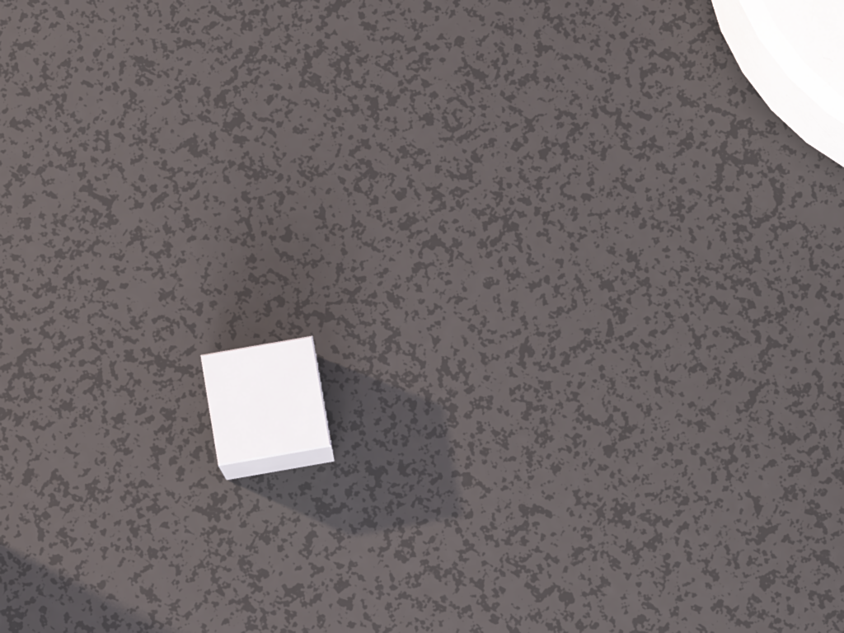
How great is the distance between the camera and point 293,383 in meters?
0.541

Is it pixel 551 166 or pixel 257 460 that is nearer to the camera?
pixel 257 460

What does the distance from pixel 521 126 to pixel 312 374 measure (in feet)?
0.299

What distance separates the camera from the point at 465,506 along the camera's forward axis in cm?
56.3

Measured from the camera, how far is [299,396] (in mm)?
540

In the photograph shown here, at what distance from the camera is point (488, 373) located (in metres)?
0.570

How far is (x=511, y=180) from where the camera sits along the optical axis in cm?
58.0

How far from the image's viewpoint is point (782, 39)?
552 mm

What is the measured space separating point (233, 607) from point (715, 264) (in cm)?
14.9

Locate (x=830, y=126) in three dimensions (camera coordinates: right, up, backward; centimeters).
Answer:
(10.1, 4.7, -55.8)

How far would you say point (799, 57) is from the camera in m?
0.550

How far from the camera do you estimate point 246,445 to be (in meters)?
0.538

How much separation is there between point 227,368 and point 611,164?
0.115 meters

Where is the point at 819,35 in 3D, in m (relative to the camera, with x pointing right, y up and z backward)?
(0.097, 0.069, -0.551)

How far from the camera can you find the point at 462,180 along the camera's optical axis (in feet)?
1.901

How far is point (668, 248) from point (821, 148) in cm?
4.6

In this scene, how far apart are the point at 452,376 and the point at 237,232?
6.6 cm

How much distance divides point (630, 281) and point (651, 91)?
0.166 ft

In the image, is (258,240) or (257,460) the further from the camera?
(258,240)

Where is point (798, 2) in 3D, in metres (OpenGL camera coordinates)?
(0.092, 0.077, -0.553)
